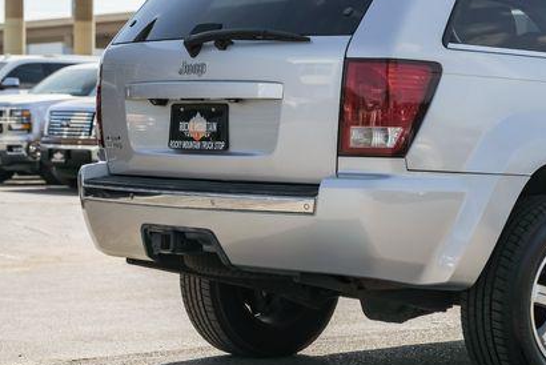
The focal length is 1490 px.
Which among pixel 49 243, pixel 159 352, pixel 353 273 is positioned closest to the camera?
pixel 353 273

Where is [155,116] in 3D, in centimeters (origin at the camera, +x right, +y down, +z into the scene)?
(-49, -27, 620)

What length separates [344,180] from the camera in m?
5.44

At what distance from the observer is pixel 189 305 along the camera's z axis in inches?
279

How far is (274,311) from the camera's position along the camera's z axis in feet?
23.5

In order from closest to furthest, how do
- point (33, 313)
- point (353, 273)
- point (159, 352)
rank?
point (353, 273)
point (159, 352)
point (33, 313)

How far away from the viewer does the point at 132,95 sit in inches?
248

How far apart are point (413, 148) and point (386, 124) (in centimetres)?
13

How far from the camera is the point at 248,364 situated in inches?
276

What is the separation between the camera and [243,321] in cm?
705

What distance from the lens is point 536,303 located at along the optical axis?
5872 millimetres

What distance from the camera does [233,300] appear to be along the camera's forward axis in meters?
7.01

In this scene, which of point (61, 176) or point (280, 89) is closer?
point (280, 89)

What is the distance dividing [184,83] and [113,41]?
2.44 ft

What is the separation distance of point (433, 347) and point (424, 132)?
228cm

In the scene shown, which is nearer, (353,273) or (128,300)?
(353,273)

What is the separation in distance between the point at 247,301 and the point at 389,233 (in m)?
1.84

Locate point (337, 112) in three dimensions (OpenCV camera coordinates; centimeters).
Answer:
(24, -26, 553)

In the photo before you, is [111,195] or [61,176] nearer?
[111,195]

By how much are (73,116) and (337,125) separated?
13.9 m

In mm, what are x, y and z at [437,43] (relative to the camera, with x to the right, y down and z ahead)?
(618, -523, 5570)

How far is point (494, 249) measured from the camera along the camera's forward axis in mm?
5729

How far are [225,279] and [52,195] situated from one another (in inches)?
503
